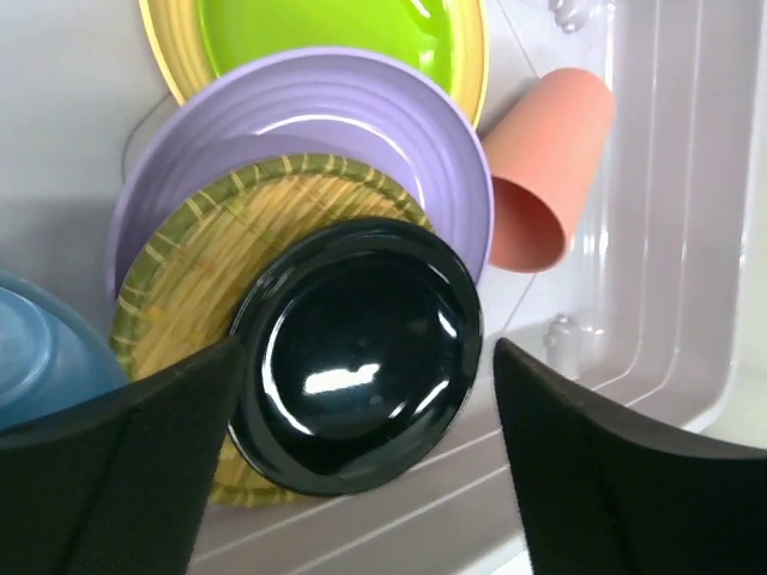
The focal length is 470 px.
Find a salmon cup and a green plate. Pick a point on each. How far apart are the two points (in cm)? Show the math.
Salmon cup: pixel (547, 168), depth ≈ 27.2 cm
Green plate: pixel (322, 30), depth ≈ 25.2 cm
Offset in the image plane ≈ 14.5 cm
Depth offset = 27.2 − 25.2 = 2.0 cm
Distance = √(offset in the image plane² + depth offset²) = √(14.5² + 2.0²) = 14.6 cm
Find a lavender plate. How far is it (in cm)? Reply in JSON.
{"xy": [322, 119], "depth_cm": 21.3}
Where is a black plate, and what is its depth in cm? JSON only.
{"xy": [354, 389], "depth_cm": 23.2}
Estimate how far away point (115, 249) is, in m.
0.175
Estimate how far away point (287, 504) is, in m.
0.249
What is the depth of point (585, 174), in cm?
29.8
